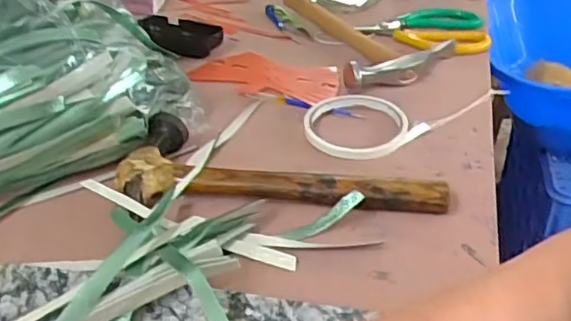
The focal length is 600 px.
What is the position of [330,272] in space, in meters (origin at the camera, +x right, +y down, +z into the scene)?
(0.028, 0.071, 0.383)

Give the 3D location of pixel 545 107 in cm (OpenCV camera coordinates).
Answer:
(42.2, -8.6, 97.7)

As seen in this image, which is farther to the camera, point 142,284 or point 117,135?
point 117,135

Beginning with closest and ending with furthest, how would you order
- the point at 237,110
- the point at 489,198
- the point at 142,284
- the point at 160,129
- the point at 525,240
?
the point at 142,284 < the point at 489,198 < the point at 160,129 < the point at 237,110 < the point at 525,240

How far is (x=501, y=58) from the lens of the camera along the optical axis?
134.5 centimetres

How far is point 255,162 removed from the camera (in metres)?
0.497

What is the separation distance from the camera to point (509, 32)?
1.314 meters

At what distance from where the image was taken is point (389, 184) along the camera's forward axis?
42.6 centimetres

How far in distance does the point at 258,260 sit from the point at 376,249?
7.7 cm

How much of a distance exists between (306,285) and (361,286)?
0.034 meters

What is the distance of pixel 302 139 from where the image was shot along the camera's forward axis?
521 millimetres

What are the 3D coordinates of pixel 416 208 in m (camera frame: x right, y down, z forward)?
(0.092, 0.034, 0.424)

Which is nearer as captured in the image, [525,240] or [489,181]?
[489,181]

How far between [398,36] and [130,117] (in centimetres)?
35.5

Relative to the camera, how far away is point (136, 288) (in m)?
0.322

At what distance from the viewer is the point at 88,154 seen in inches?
17.99

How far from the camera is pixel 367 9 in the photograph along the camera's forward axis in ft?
2.551

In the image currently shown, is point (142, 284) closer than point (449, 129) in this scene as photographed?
Yes

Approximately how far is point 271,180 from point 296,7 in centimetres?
37.0

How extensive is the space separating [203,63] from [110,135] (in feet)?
0.701

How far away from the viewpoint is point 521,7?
4.200ft

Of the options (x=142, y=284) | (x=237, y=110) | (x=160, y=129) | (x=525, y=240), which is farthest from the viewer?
(x=525, y=240)

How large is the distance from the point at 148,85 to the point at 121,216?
12.5 centimetres
